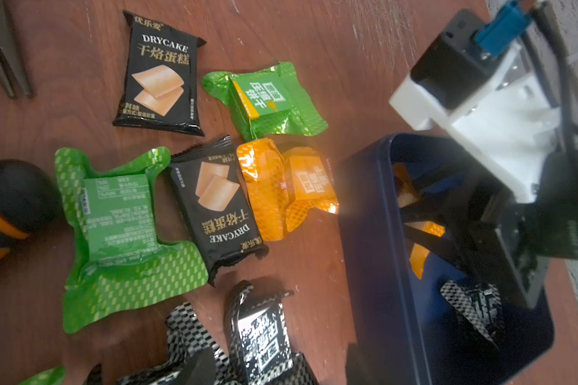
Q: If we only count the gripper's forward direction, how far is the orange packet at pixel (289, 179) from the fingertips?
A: Around 5 in to go.
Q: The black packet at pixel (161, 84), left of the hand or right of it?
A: Going by the photo, left.
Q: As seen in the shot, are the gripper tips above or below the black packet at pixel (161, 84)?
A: In the shot, the gripper tips are below the black packet at pixel (161, 84).
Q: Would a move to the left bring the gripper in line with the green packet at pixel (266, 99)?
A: yes
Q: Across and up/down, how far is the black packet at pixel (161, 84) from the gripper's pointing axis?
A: Go 3 in left and 3 in up.
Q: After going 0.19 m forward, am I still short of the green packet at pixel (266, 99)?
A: no
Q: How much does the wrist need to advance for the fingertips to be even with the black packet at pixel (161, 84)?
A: 5 in ahead.
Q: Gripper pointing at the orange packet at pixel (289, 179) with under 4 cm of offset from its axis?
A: yes
